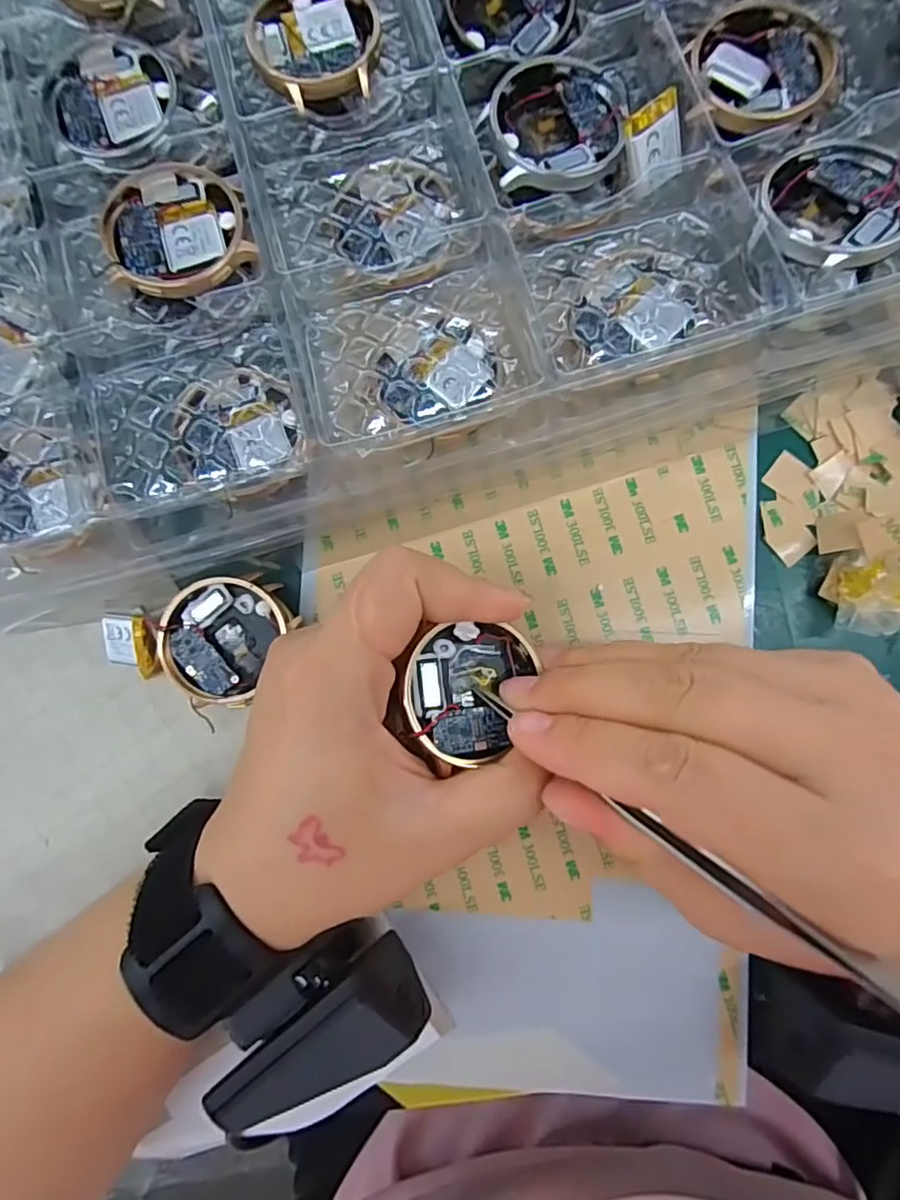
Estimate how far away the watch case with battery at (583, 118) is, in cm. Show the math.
Edge pixels: (487, 124), (681, 124)
Physical span ≈ 6.1 cm
Span in the image = 681 - 487 = 194 px
Focal length ≈ 590 px
Distance from the camera = focal length · physical span / span in the image = 590 · 6.1 / 194 = 18.6 cm
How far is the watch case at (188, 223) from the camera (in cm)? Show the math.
Edge pixels: (100, 232), (251, 233)
Physical span ≈ 4.9 cm
Span in the image = √((251 - 100)² + (233 - 232)²) = 151 px
Distance from the camera = focal length · physical span / span in the image = 590 · 4.9 / 151 = 19.1 cm
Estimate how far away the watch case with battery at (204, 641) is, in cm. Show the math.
Edge pixels: (130, 621), (298, 621)
Physical span ≈ 6.1 cm
Span in the image = 298 - 130 = 168 px
Distance from the camera = focal length · physical span / span in the image = 590 · 6.1 / 168 = 21.4 cm
